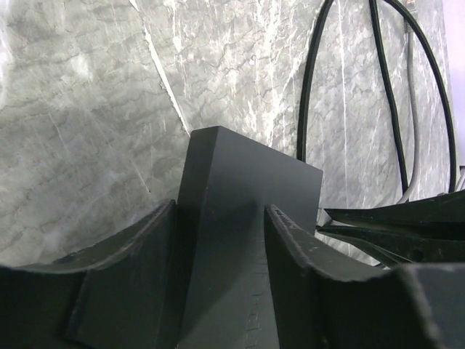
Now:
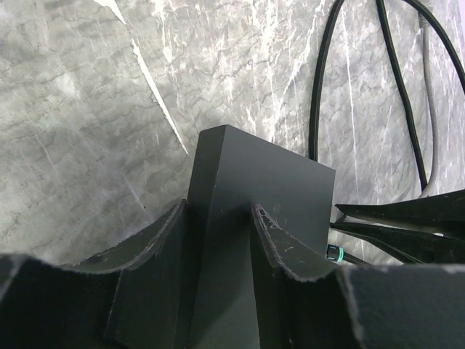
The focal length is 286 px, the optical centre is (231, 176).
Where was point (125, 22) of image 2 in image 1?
[138, 9]
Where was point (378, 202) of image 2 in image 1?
[364, 200]
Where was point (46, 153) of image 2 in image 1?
[58, 132]
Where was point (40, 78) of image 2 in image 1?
[55, 57]
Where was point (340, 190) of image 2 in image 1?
[330, 187]
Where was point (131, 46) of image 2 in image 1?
[143, 33]
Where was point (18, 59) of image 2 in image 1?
[35, 38]
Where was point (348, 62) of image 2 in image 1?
[343, 65]
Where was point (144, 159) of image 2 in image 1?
[151, 144]
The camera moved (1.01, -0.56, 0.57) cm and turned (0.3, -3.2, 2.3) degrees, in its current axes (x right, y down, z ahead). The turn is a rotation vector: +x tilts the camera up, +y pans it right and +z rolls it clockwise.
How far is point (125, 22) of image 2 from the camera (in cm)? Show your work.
Same point in image 1: (138, 9)
Lens distortion: small
Corrected for the turn = (138, 9) rotated by (-0.3, 3.2, -2.3) degrees = (149, 17)
Shift in x = 149 - 125 = 24 px
Pixels from centre = 149 - 231 = -82 px
Depth = (focal length × move right - pixels from centre × move ahead) / shift = (286 × 1.01 - (-82) × 0.57) / 24 = (288.86 - (-46.74)) / 24 = 335.6 / 24 = 14.0 cm
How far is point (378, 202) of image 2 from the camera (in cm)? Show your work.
Same point in image 1: (364, 200)
Lens distortion: small
Corrected for the turn = (364, 200) rotated by (-0.3, 3.2, -2.3) degrees = (385, 196)
Shift in x = 385 - 378 = 7 px, too small to triangulate
Depth by eye ≈ 29.2 cm
